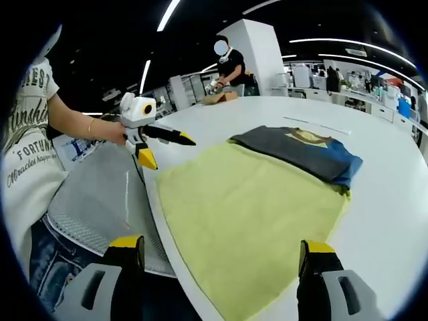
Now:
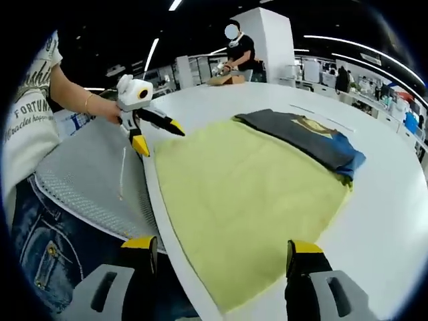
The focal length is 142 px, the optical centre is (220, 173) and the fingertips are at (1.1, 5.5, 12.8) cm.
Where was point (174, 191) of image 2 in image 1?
[179, 220]
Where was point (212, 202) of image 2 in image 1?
[213, 228]
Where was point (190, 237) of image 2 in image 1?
[196, 261]
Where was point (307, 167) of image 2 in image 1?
[303, 182]
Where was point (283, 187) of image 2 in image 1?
[281, 206]
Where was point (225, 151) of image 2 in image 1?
[223, 176]
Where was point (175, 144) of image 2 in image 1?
[175, 174]
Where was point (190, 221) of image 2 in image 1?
[195, 248]
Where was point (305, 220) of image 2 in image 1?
[304, 235]
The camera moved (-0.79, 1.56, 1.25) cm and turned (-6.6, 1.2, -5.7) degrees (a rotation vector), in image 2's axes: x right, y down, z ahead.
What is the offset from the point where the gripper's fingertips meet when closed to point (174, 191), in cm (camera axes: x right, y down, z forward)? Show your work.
In image 1: (179, 220)
Lens distortion: small
Corrected for the turn = (179, 220) rotated by (6.6, -1.2, 5.7) degrees = (173, 198)
Disparity in y = 198 - 191 = 7 px, too small to triangulate
Depth: about 20.8 cm
Right of the camera: about -6.9 cm
Down from the camera: about 2.7 cm
From the fingertips = (right, down, depth) - fingertips = (-6.9, 2.7, 20.8) - (1.1, 5.5, 12.8) = (-8.0, -2.8, 8.0) cm
Between the fingers? no
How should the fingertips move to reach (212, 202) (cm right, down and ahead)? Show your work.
In image 1: (213, 228)
Lens distortion: small
Corrected for the turn = (213, 228) rotated by (6.6, -1.2, 5.7) degrees = (206, 209)
Disparity in y = 209 - 202 = 7 px, too small to triangulate
Depth: about 18.3 cm
Right of the camera = (x - centre x) * depth / focal length = (212 - 220) * 18.3 / 142 = -1.0 cm
Down from the camera = (y - centre y) * depth / focal length = (202 - 173) * 18.3 / 142 = 3.7 cm
From the fingertips = (right, down, depth) - fingertips = (-1.0, 3.7, 18.3) - (1.1, 5.5, 12.8) = (-2.1, -1.8, 5.5) cm
Between the fingers? no
